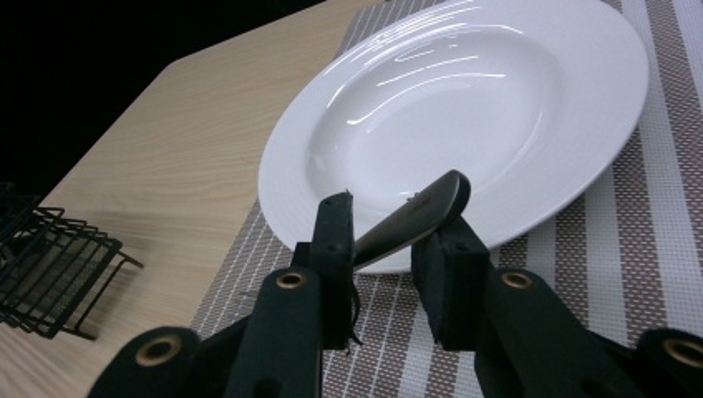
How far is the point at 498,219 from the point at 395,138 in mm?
116

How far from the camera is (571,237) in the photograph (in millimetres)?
158

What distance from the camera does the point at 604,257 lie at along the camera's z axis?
5.78 inches

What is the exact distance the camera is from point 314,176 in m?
0.231

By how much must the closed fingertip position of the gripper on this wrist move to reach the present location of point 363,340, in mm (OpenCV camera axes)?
(-3, 62, 61)

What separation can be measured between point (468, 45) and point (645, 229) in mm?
158

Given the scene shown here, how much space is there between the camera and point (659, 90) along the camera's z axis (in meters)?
0.181

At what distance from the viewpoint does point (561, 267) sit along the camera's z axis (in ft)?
0.500

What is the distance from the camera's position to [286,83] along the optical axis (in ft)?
1.308

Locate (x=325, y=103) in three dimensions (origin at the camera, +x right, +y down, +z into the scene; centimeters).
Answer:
(-1.8, -7.0, 26.6)

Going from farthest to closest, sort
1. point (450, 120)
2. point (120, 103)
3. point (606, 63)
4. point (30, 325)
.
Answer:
point (120, 103) → point (30, 325) → point (450, 120) → point (606, 63)

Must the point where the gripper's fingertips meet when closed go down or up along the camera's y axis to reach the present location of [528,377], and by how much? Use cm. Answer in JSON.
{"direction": "down", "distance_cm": 1.9}

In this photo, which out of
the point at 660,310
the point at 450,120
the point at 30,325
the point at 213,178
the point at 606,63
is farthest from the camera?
the point at 213,178

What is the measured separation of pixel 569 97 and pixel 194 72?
23.22 inches

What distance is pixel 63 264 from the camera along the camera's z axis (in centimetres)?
38.1

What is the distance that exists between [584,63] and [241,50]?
1.640ft

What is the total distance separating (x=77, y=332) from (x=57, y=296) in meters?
0.109

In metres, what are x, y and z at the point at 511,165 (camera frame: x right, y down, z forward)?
(0.082, -0.017, 0.183)

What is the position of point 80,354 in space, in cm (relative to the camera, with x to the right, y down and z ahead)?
(-20.8, 12.0, 27.5)

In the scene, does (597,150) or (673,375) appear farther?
(597,150)

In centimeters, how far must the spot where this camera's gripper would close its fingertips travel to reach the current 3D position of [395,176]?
11.4

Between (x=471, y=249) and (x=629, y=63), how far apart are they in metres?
0.144

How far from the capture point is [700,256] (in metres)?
0.133

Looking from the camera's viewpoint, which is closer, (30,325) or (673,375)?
(673,375)

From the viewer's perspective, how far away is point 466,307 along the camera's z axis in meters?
0.076

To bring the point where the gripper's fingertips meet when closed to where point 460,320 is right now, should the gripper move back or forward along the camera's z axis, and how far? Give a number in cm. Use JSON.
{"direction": "back", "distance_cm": 3.5}

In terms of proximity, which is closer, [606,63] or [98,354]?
[606,63]
